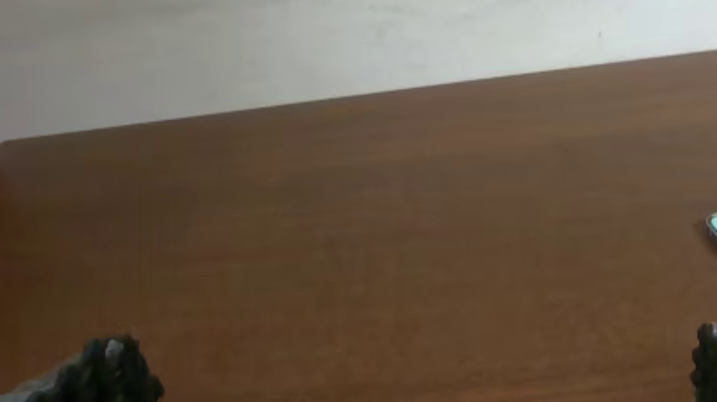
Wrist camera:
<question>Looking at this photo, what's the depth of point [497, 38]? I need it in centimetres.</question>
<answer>That's 57.5cm.</answer>
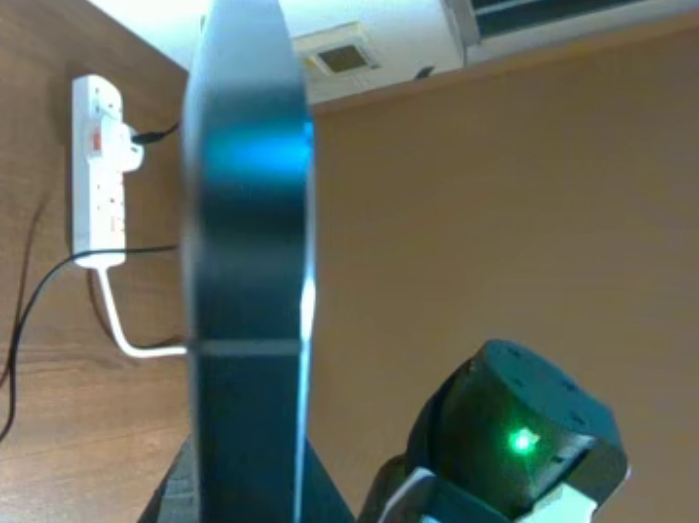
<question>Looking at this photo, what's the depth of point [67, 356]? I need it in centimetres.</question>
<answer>That's 59.3cm.</answer>
